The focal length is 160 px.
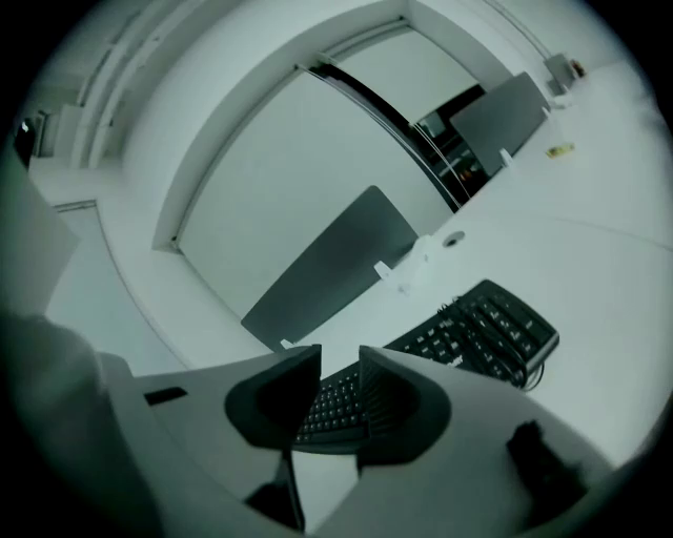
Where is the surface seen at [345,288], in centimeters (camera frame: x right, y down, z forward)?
(2.2, 6.9, 55.2)

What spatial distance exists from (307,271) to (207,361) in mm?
734

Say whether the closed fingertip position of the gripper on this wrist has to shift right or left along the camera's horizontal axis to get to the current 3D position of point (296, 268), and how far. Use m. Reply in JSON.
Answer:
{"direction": "left", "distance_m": 0.143}

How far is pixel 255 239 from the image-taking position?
72.7 cm

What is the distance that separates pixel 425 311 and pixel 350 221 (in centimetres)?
32.7

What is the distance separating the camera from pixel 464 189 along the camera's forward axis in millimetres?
606

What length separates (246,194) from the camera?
66.6 cm

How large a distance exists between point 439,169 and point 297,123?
69.5 centimetres

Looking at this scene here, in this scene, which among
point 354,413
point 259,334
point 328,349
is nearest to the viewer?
point 354,413

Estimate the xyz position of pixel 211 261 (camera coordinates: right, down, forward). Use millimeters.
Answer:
(-751, -45, 791)

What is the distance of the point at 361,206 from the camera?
1.494 feet

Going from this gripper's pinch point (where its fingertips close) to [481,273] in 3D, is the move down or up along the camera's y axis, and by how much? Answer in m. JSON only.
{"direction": "up", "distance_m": 0.044}

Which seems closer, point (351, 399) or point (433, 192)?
point (351, 399)

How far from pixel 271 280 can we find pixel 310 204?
0.426m

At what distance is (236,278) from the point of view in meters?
0.806

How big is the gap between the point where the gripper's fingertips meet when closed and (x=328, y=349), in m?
0.378

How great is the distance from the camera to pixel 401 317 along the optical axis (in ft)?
1.044

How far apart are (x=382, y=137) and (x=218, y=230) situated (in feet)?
3.057

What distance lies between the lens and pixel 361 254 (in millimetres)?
506

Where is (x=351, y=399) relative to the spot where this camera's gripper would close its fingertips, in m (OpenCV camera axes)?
(0.027, 0.159, 0.106)

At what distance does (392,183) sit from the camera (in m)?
0.602

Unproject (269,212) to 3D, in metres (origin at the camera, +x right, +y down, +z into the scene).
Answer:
(-0.323, -0.262, 0.683)

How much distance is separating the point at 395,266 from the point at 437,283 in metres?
0.206

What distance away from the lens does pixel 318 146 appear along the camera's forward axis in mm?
581

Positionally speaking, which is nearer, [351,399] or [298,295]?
[351,399]

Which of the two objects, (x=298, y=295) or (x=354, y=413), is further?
(x=298, y=295)

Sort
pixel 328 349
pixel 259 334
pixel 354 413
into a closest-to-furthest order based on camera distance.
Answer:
pixel 354 413, pixel 328 349, pixel 259 334
